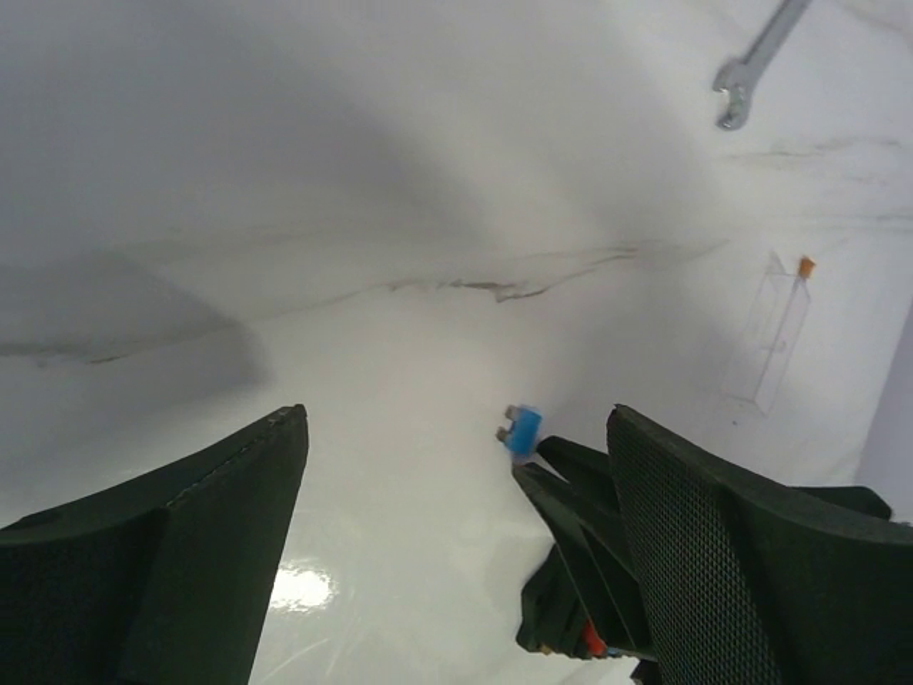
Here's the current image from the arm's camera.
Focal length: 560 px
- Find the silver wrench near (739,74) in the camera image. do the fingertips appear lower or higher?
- lower
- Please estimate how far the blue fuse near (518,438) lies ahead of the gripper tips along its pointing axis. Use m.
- 0.040 m
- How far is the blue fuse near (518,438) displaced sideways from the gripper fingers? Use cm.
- right by 3.3 cm
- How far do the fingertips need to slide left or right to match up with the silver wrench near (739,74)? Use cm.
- right by 15.8 cm
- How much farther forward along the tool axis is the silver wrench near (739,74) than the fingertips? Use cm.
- 21.8 cm
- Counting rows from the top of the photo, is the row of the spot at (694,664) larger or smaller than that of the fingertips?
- larger
